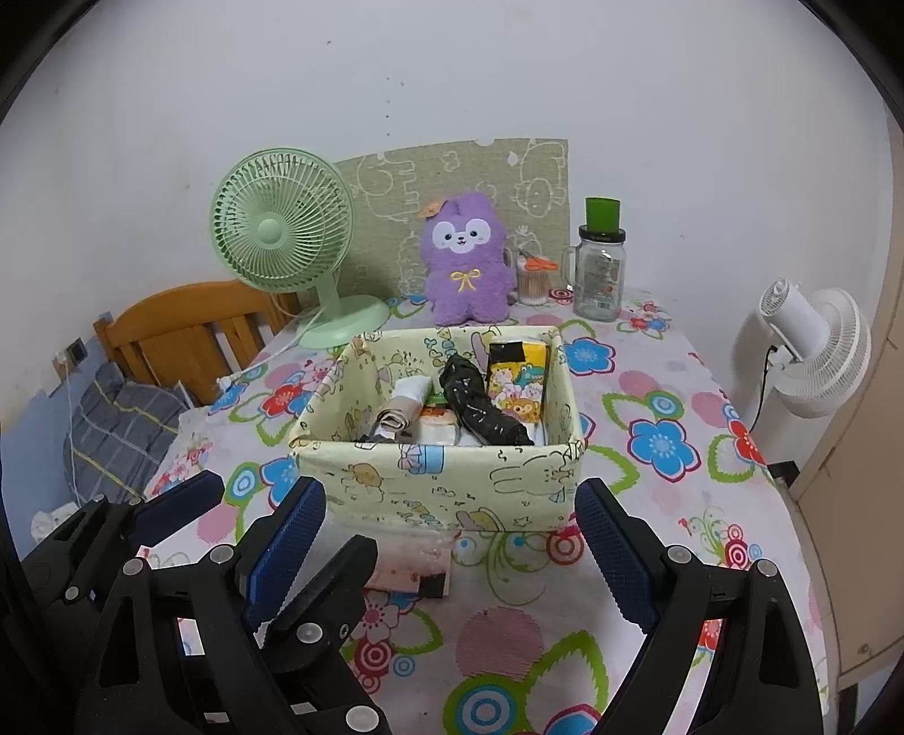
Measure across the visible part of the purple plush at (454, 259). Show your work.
True size ≈ 12.0 cm
Edge pixels: (425, 263), (502, 255)
Size in the image = sqrt((502 - 425)^2 + (263 - 255)^2) = 77 px
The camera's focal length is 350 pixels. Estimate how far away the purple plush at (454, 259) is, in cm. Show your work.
Depth = focal length * true size / size in the image = 350 * 12.0 / 77 = 54.5 cm
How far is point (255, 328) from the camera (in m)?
0.73
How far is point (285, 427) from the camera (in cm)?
38.3
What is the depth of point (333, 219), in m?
0.40
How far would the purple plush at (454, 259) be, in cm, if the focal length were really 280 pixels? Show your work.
Depth = focal length * true size / size in the image = 280 * 12.0 / 77 = 43.6 cm
